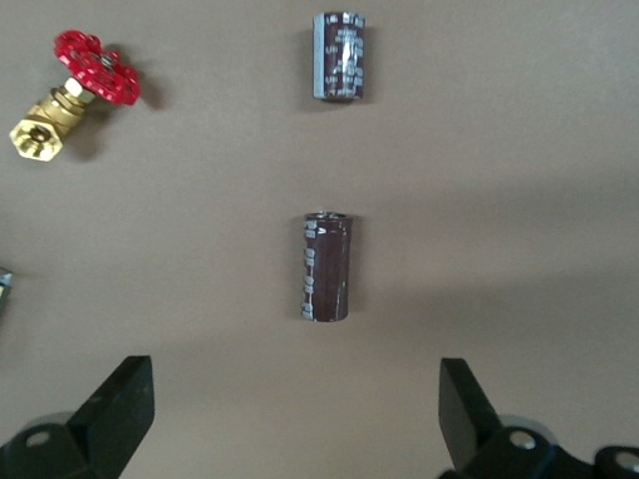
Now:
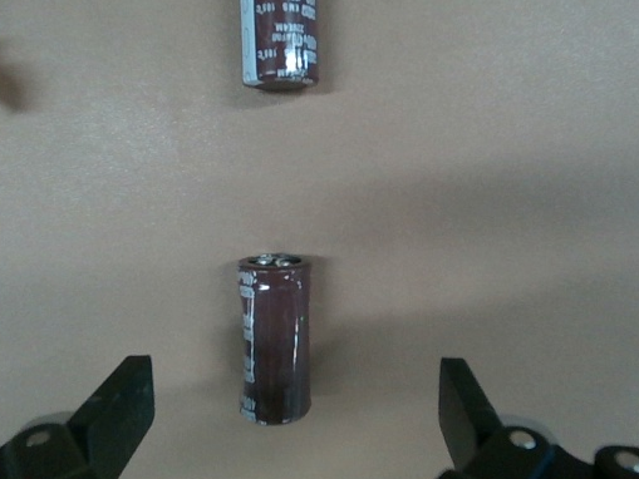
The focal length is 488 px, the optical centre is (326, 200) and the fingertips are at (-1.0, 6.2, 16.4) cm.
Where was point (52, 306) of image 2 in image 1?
[174, 241]
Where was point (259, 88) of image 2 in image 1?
[322, 99]
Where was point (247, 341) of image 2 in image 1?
[309, 266]
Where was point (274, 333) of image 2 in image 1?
[327, 262]
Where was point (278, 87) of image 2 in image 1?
[335, 100]
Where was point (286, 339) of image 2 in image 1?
[335, 266]
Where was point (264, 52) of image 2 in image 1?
[329, 78]
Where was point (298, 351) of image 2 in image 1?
[342, 275]
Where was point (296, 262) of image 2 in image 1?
[343, 217]
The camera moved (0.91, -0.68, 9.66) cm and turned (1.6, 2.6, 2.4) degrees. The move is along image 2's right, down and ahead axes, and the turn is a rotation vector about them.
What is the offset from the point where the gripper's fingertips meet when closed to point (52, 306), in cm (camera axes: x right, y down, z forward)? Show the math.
Match in image 1: (174, 241)
Lens distortion: small
Without the rotation = (174, 241) rotated by (-1.6, -2.6, -2.4) degrees = (151, 262)
Shift in x = 151 − 52 = 99 px
Pixels from centre = 151 − 326 = -175 px
Depth = (focal length × move right − pixels from centre × move ahead) / shift = (488 × 0.91 − (-175) × 9.66) / 99 = (444.08 − (-1690.5)) / 99 = 2134.58 / 99 = 21.6 cm
Right of the camera = (x − centre x) × depth / focal length = (52 − 326) × 21.6 / 488 = -12.1 cm
Down from the camera = (y − centre y) × depth / focal length = (306 − 200) × 21.6 / 488 = 4.7 cm
Offset = (right, down, depth) − fingertips = (-12.1, 4.7, 21.6) − (-1.0, 6.2, 16.4) = (-11.1, -1.5, 5.2) cm
Is that point where the fingertips would close? no
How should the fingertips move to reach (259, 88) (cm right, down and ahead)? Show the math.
Match in image 1: (322, 99)
Lens distortion: small
Without the rotation = (322, 99) rotated by (-1.6, -2.6, -2.4) degrees = (296, 114)
Shift in x = 296 − 259 = 37 px
Pixels from centre = 296 − 326 = -30 px
Depth = (focal length × move right − pixels from centre × move ahead) / shift = (488 × 0.91 − (-30) × 9.66) / 37 = (444.08 − (-289.8)) / 37 = 733.88 / 37 = 19.8 cm
Right of the camera = (x − centre x) × depth / focal length = (259 − 326) × 19.8 / 488 = -2.7 cm
Down from the camera = (y − centre y) × depth / focal length = (88 − 200) × 19.8 / 488 = -4.5 cm
Offset = (right, down, depth) − fingertips = (-2.7, -4.5, 19.8) − (-1.0, 6.2, 16.4) = (-1.7, -10.7, 3.4) cm
Is that point where the fingertips would close? no
